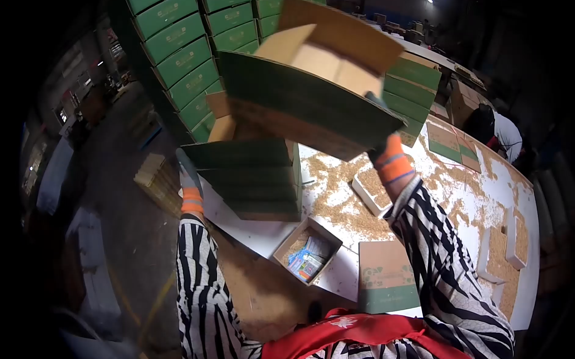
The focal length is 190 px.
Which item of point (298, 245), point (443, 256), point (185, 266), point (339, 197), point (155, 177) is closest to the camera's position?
point (443, 256)

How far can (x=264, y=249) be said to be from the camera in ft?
2.209

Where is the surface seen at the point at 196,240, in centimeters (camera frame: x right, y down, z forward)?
(-18.3, 11.8, 33.0)

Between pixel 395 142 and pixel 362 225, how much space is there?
0.493m

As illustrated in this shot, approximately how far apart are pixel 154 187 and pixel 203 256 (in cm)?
143.8

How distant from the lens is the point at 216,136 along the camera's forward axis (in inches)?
19.23

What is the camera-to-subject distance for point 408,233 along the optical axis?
25.8 centimetres

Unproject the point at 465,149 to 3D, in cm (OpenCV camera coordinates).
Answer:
(121.5, -22.3, 83.9)

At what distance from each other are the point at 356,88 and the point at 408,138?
776 mm

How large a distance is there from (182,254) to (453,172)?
1254mm

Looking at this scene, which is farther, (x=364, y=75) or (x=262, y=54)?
(x=364, y=75)

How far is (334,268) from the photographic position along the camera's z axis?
0.604 meters

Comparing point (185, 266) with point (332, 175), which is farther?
point (332, 175)

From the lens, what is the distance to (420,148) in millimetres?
868

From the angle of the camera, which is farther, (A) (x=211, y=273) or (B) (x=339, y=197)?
(B) (x=339, y=197)

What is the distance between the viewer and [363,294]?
0.530m

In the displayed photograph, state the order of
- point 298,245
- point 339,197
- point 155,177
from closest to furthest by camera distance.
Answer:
point 298,245 → point 339,197 → point 155,177

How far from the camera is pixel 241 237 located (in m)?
0.713

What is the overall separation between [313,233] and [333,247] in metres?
0.108

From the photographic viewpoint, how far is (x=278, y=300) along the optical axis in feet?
4.051

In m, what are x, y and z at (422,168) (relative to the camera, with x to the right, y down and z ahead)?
(0.704, -0.061, 0.798)

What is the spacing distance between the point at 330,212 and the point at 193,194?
0.523m

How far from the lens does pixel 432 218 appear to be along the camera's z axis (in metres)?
0.229
